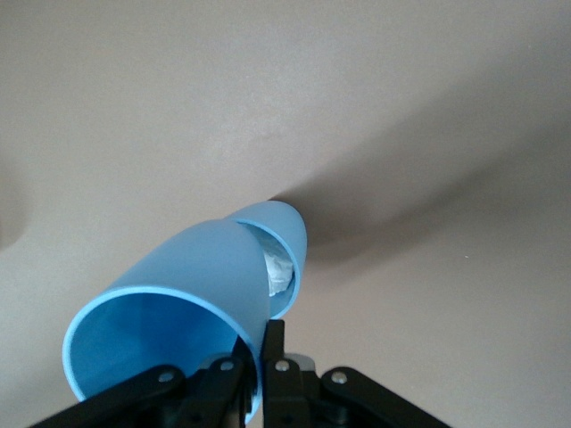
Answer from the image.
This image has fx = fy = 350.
Prompt: Point 325,275 or point 196,324, which one's closer? Return JSON.
Response: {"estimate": "point 196,324"}

Prompt: Point 517,88 or point 110,261, which one's closer? Return JSON.
Response: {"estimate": "point 517,88"}

Prompt: So how far away from us is point 394,68 in this picture, in metres? Return JSON.
Response: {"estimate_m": 0.273}

Prompt: What depth would a depth sensor at the camera report for point 328,37, in metres? Return JSON.
Response: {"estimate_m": 0.277}

Prompt: Can you tell how far point 421,135 is from the camera, in metres? Return JSON.
Response: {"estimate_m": 0.283}

